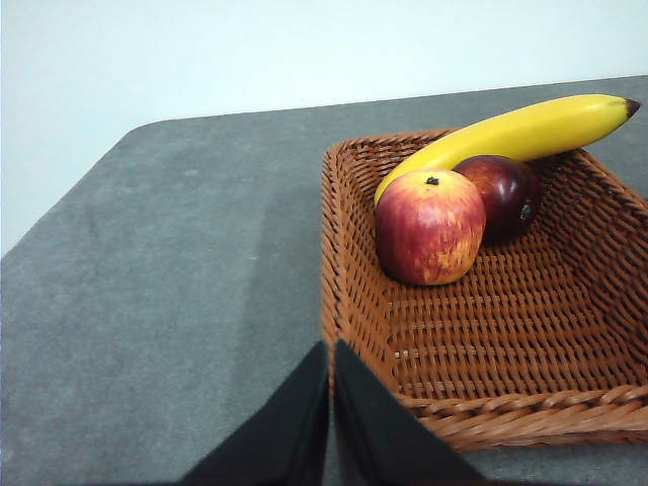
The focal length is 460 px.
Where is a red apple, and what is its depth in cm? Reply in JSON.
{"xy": [430, 226], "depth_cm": 27.3}
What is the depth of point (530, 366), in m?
0.25
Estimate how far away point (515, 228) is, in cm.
33.1
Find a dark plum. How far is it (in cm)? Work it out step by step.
Position in the image: (503, 193)
Edge pixels: (486, 155), (520, 225)
Size in pixels = √((520 − 486)² + (225 − 155)²) = 78 px
Real size ≈ 5.6 cm
Depth = focal length × real size ÷ size in pixels = 460 × 5.6 ÷ 78 = 33.0 cm
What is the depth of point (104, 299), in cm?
34.4
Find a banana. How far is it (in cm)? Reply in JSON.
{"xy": [506, 131], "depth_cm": 34.5}
